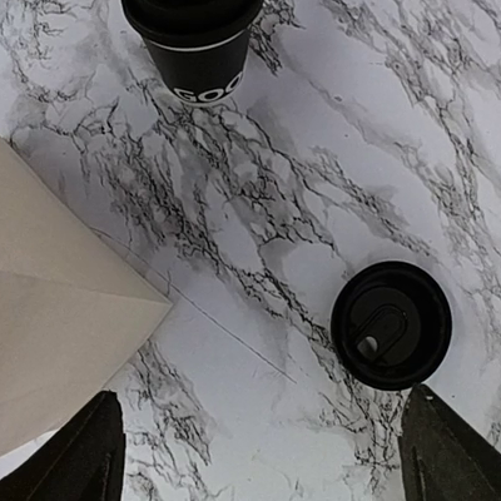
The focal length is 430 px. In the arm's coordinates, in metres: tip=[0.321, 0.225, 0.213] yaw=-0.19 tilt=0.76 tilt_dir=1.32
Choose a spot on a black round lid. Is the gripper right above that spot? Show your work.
Black round lid: at (390, 322)
Spot straight below the gripper: (246, 359)
Gap right in the picture ≈ 0.103 m
Gap up in the picture ≈ 0.023 m
Picture right, in the arm's axes = (cos(yaw), sin(yaw)) = (cos(-0.19), sin(-0.19)) = (0.982, -0.189)
Picture up, in the arm's axes = (-sin(yaw), cos(yaw)) = (0.189, 0.982)
Move = gap right * picture right + gap up * picture up = 0.103 * (0.982, -0.189) + 0.023 * (0.189, 0.982) = (0.105, 0.003) m
Target = tip + move = (0.321, 0.225) + (0.105, 0.003) = (0.426, 0.228) m
Distance to move = sqrt(0.105^2 + 0.003^2) = 0.105 m
Lined up (within 0.02 m)? 0.105 >= 0.02, so no
